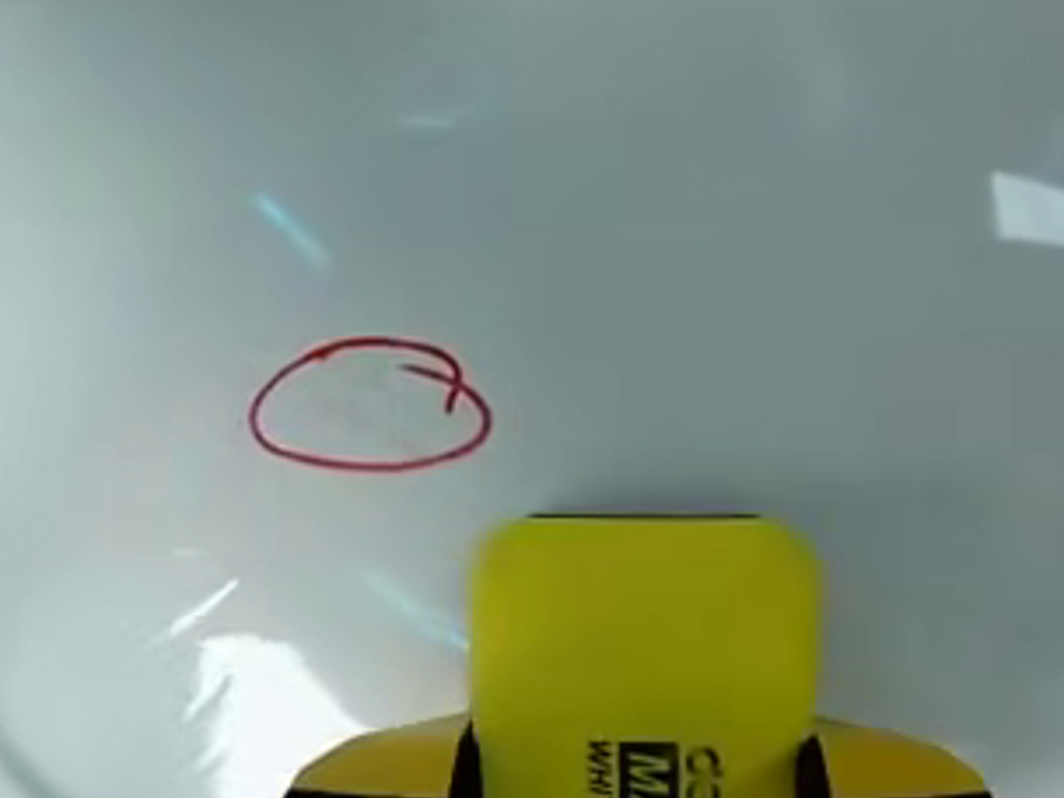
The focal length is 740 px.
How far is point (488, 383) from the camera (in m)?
0.131
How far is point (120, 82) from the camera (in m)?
0.144
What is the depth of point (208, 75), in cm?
14.3
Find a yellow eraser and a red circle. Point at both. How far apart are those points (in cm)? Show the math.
Yellow eraser: at (642, 743), depth ≈ 8.9 cm
Red circle: at (365, 407), depth ≈ 13.0 cm
Gap across the image ≈ 6.7 cm
Depth gap = 13.0 − 8.9 = 4.1 cm
Distance = √(gap across the image² + depth gap²) = √(6.7² + 4.1²) = 7.9 cm
